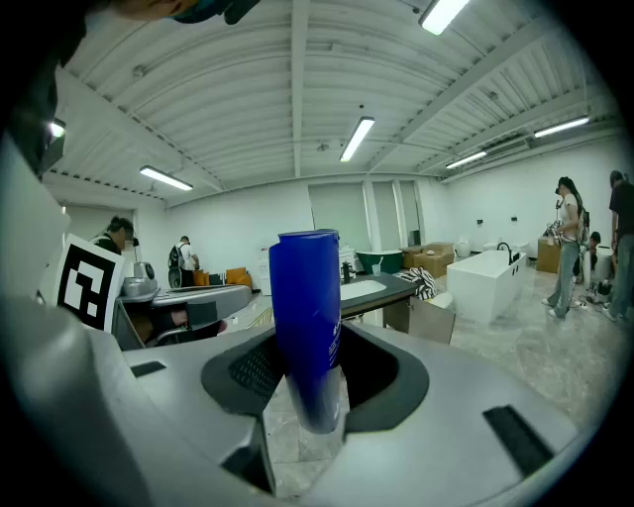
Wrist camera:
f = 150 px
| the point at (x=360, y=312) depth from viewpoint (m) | 0.90 |
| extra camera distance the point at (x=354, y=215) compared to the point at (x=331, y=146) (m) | 1.42 |
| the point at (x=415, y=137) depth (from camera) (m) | 2.16 |
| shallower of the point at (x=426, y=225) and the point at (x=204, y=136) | point at (x=204, y=136) |
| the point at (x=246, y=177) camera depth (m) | 3.19 |
